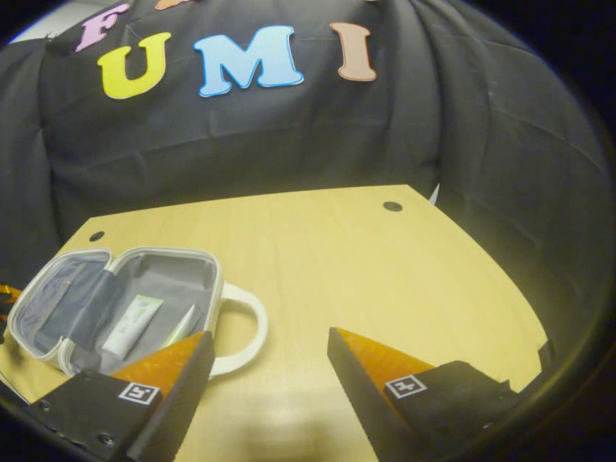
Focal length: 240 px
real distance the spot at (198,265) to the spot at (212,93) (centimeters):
63
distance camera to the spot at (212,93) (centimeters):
59
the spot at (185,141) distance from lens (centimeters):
66
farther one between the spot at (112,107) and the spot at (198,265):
spot at (112,107)
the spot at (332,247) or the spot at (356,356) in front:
spot at (356,356)
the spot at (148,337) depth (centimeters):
25
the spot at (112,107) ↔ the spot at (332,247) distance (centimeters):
92
